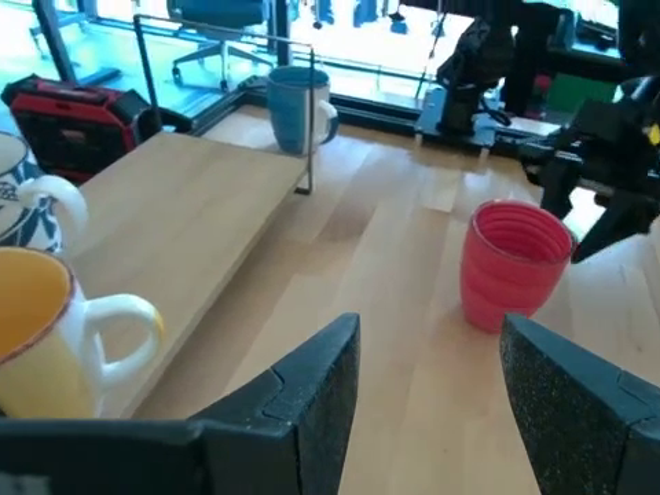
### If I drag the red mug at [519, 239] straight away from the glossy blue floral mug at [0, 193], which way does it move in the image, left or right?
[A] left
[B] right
B

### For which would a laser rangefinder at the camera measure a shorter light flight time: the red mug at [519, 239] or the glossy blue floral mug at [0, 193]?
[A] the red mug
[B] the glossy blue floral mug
B

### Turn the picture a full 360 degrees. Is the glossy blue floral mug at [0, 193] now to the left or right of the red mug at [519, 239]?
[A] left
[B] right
A

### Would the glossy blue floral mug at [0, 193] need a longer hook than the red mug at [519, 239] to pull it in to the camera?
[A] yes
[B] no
B

